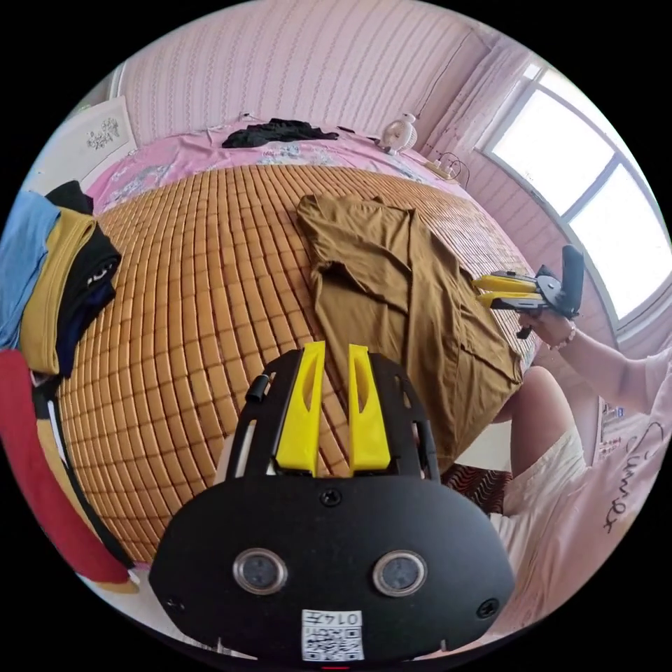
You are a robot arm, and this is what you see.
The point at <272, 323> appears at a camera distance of 294 mm.
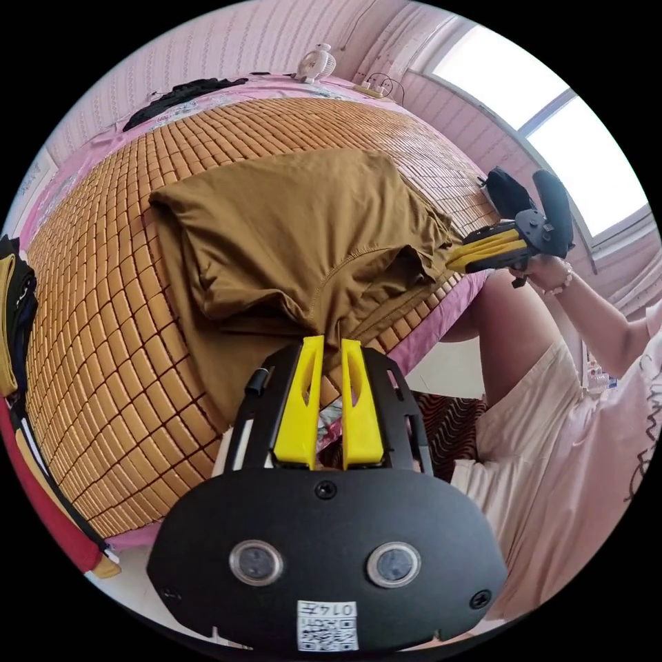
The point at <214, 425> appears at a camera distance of 175 mm.
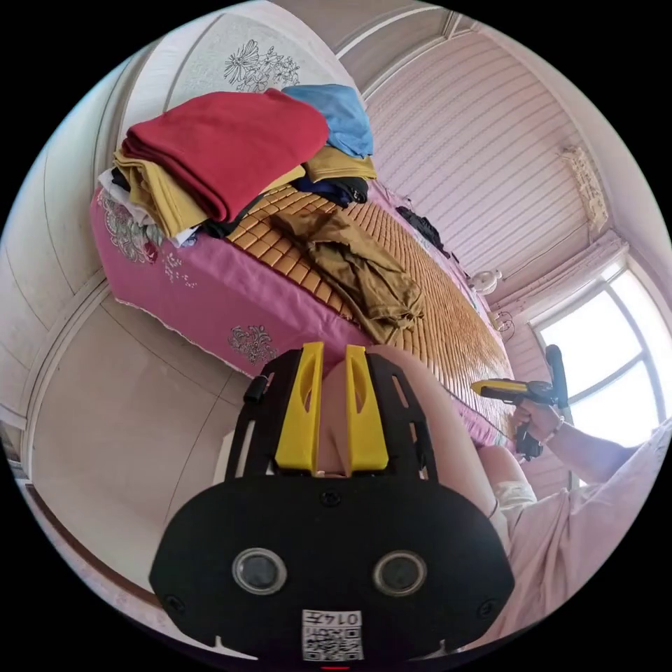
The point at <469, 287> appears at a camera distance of 1584 mm.
